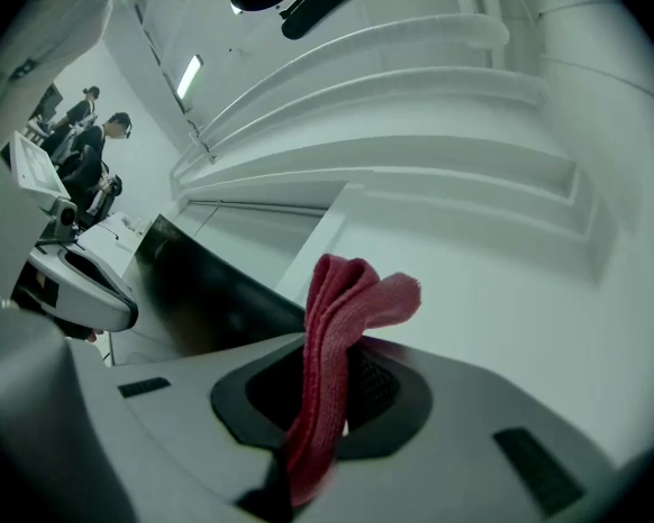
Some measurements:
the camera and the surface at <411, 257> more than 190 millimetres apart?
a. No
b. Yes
b. Yes
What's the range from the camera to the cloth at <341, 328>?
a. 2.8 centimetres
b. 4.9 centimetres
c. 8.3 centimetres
c. 8.3 centimetres
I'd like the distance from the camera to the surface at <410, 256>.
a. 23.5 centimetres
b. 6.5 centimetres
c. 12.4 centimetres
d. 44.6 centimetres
d. 44.6 centimetres
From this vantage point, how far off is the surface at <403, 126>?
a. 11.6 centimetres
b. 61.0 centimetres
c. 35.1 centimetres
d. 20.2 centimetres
b. 61.0 centimetres
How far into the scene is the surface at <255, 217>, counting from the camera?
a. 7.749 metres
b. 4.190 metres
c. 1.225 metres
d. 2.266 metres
c. 1.225 metres
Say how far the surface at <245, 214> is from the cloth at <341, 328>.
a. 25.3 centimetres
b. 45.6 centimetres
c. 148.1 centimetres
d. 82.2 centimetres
c. 148.1 centimetres
